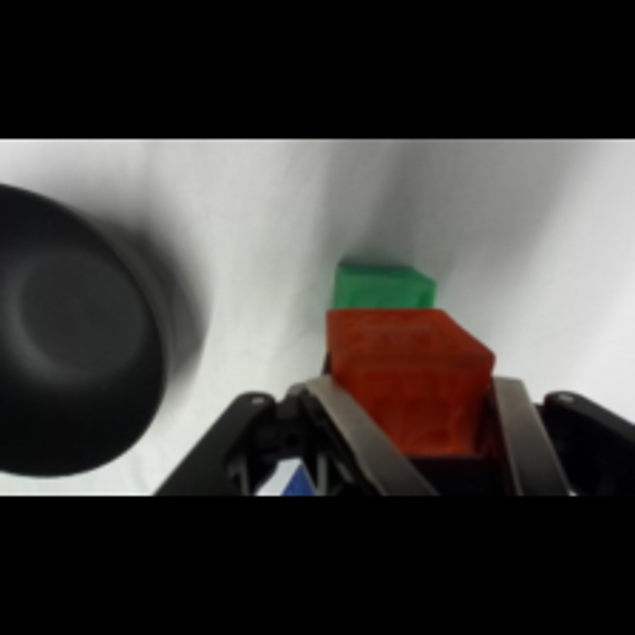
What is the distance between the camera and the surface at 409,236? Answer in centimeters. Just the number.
23.6

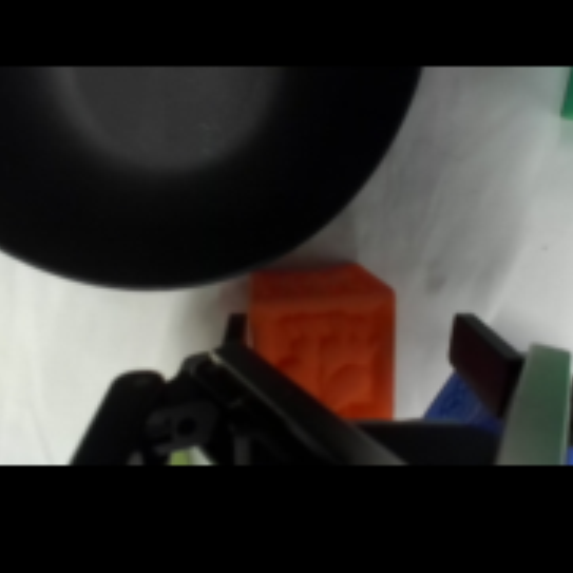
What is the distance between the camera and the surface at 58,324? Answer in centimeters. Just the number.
18.9

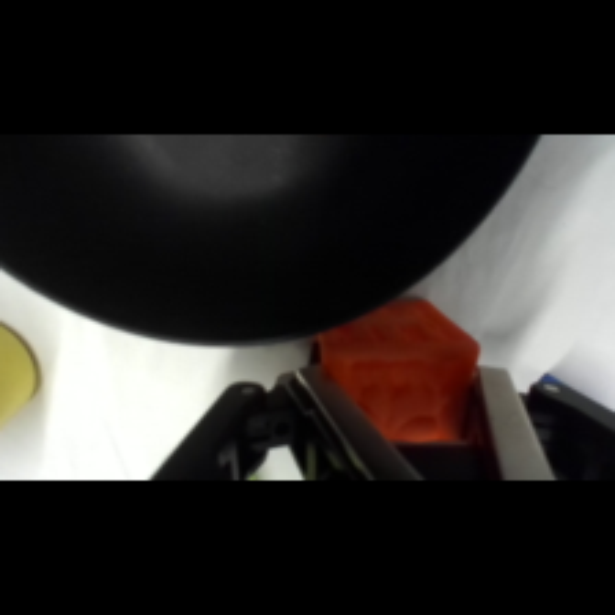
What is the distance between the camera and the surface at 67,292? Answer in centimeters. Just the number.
9.4

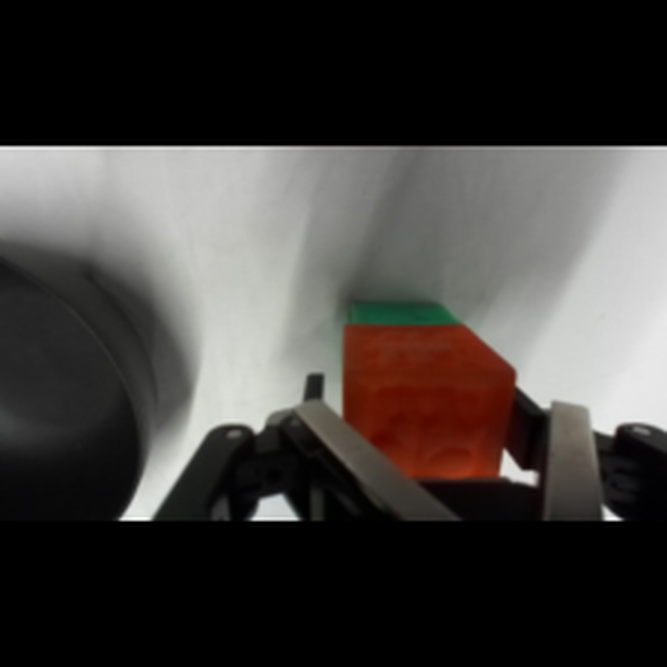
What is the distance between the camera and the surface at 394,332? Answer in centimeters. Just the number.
14.9

